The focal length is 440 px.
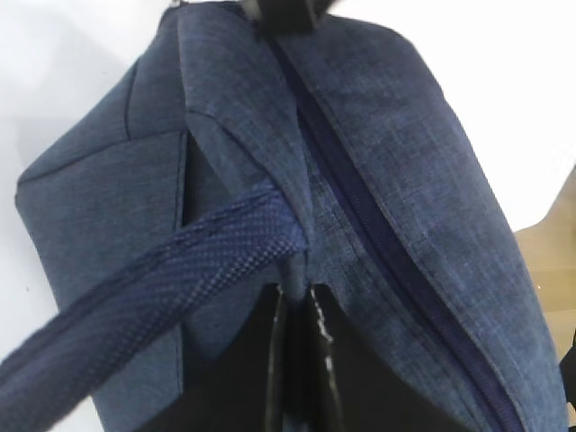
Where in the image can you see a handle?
[171,270]

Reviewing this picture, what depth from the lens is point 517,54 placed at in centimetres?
47.2

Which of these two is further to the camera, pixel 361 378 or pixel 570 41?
pixel 570 41

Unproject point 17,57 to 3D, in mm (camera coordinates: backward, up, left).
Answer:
(-295, 96, 179)

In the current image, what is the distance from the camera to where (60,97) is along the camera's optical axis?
0.991 feet

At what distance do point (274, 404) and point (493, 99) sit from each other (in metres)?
0.458

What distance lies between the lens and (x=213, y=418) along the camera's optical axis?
62mm

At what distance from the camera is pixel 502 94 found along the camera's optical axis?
1.499 feet

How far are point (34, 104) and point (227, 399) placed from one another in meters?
0.293

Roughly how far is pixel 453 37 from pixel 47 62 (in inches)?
14.21

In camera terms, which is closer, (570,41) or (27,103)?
(27,103)

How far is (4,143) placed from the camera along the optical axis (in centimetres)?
28.6

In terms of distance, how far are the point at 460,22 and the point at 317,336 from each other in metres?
0.445

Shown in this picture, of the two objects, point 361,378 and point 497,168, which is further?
point 497,168

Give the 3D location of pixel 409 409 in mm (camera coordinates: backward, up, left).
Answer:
(-65, -30, -18)

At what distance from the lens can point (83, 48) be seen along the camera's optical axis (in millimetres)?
311

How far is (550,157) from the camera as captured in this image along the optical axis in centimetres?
47.2

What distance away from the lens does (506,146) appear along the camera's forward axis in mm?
450
